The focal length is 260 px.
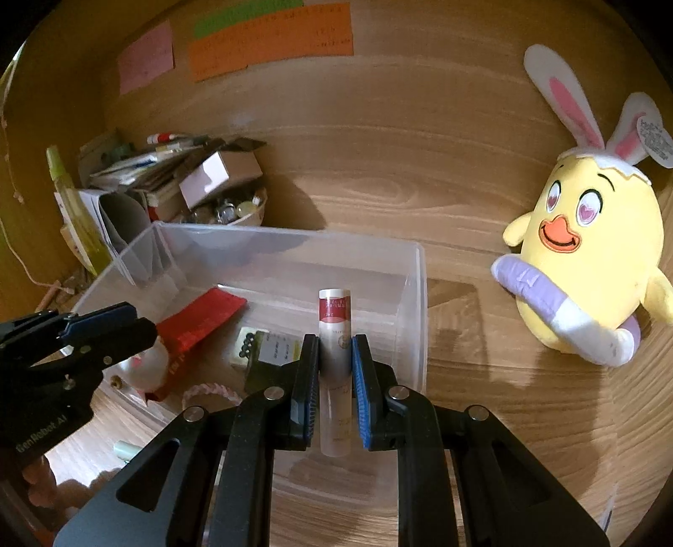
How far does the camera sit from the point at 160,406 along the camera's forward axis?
0.158 meters

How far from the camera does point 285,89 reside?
0.220m

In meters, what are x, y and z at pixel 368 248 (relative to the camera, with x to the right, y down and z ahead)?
(0.026, -0.022, 0.181)

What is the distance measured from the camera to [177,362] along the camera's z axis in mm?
167

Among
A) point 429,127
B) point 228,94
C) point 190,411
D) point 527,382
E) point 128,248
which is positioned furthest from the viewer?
point 228,94

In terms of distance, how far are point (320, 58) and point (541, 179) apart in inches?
10.34

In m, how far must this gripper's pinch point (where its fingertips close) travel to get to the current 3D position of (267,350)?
0.069

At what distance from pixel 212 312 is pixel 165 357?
7.2 centimetres

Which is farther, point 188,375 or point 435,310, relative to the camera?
point 435,310

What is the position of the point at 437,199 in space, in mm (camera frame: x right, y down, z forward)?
(117, -88, 260)

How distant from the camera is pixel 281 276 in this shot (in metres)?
0.221

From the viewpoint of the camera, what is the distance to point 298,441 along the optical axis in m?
0.065

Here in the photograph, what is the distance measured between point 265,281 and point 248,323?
0.135 ft

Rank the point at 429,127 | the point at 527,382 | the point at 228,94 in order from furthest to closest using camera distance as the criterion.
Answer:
the point at 228,94, the point at 429,127, the point at 527,382

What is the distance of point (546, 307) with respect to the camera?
0.421ft

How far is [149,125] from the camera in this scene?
0.907ft

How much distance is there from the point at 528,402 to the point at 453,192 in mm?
219

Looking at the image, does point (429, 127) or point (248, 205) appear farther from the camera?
point (248, 205)

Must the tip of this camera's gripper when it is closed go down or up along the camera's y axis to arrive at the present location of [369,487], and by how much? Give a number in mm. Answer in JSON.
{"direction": "down", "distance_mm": 92}

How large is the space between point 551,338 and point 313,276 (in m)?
0.206

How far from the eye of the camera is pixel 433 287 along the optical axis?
0.244 meters

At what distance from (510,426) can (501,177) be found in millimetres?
235

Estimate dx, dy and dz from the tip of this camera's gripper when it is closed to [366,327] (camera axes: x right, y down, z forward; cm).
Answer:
(2.8, 0.3, 8.5)

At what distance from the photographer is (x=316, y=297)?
23.0 cm

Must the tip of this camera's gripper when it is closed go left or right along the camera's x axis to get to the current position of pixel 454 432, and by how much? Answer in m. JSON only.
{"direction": "right", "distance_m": 0.037}

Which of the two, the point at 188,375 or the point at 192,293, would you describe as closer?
the point at 188,375

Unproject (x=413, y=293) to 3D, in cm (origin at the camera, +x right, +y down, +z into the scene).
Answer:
(5.1, 0.8, 15.6)
